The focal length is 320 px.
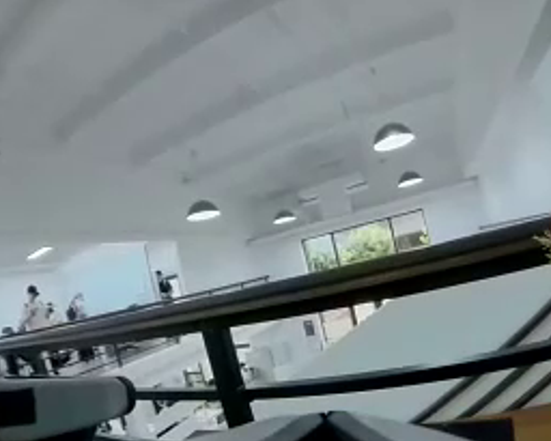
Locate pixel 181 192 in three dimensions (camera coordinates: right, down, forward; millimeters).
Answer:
(-1609, -490, 5653)

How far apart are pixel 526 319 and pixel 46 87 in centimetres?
504.0

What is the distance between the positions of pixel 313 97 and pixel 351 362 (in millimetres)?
3709

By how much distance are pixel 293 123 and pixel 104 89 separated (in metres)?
2.666

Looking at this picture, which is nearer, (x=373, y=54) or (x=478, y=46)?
(x=478, y=46)

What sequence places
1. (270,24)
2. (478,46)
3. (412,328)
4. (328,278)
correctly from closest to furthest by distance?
(328,278)
(412,328)
(478,46)
(270,24)

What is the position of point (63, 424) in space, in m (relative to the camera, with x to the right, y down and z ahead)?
(-0.118, 0.105, 0.144)

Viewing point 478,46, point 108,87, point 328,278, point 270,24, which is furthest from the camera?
point 108,87

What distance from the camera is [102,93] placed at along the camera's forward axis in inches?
151.74

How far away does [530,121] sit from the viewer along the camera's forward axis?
8.573ft

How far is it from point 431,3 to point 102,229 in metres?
5.513

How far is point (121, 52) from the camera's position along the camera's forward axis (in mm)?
3351

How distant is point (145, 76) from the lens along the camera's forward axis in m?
3.760

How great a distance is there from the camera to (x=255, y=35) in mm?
3465

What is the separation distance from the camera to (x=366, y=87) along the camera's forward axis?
14.319ft

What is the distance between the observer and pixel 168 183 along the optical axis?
18.211ft

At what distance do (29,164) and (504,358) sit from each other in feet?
18.584

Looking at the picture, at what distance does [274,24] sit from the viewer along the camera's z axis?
335.5 centimetres

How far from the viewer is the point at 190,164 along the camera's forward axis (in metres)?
5.438

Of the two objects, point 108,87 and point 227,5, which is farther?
point 108,87

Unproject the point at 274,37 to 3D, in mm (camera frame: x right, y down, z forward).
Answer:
(-56, -2067, 3525)

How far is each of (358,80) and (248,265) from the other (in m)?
3.414

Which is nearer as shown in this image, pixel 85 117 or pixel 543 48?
pixel 543 48
